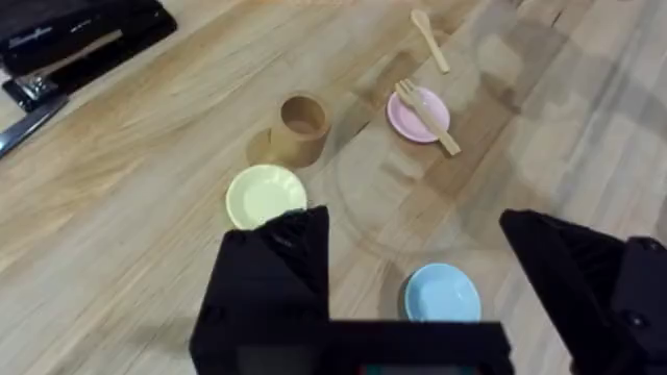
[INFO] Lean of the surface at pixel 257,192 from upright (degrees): 87
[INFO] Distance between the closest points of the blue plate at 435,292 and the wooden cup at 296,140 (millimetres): 153
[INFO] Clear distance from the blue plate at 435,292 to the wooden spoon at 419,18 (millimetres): 262
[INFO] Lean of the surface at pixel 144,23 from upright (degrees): 8
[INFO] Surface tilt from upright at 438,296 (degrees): 88
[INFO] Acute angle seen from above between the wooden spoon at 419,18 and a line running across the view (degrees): 76
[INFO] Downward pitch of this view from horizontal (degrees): 64
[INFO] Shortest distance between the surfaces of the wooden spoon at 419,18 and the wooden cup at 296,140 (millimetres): 207
